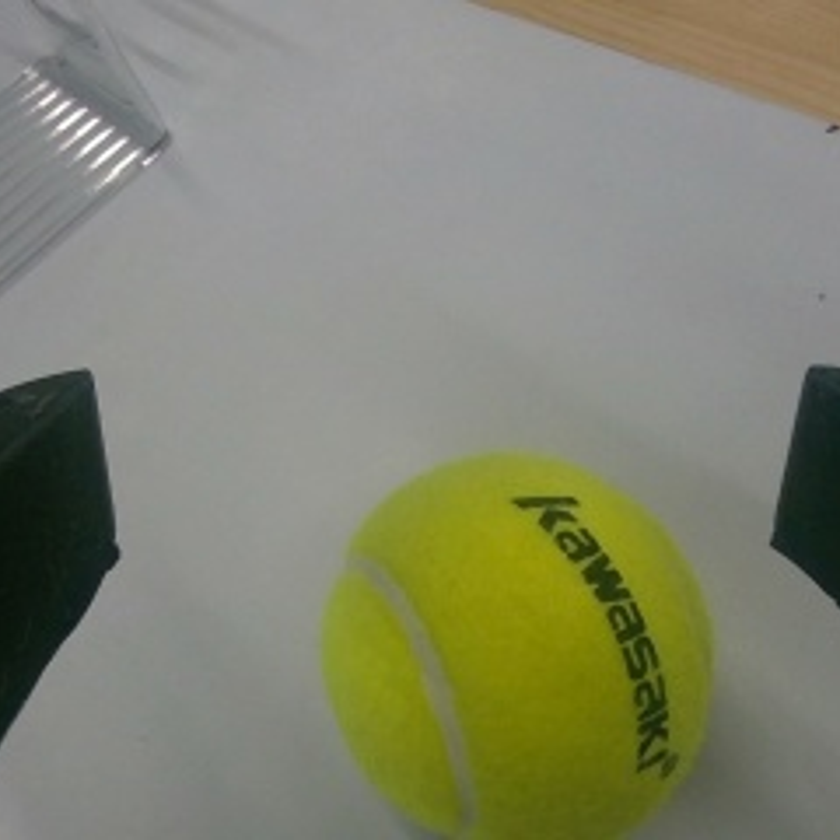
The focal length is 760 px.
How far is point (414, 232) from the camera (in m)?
0.228
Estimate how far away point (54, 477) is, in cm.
8.0
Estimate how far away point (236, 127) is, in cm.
26.9
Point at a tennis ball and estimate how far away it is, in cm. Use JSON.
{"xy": [519, 638], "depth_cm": 10.5}
